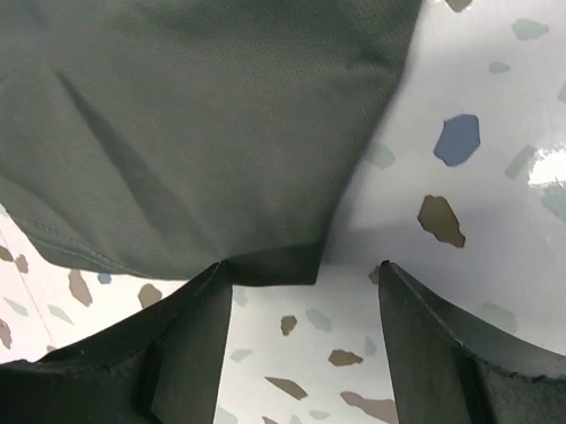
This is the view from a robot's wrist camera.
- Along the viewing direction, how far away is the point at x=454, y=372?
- ~0.072 metres.
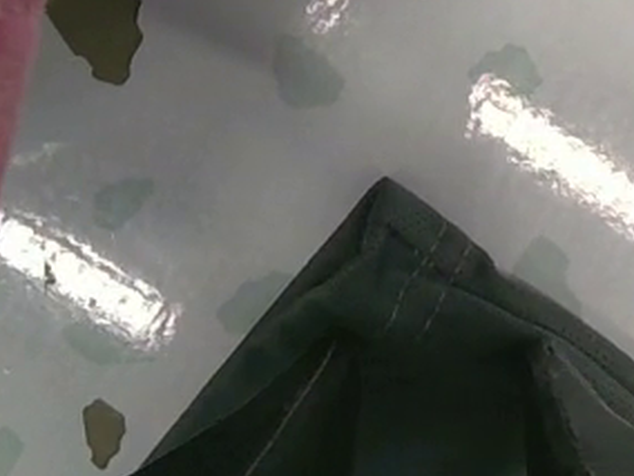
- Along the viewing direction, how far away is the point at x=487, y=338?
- ~0.153 metres.
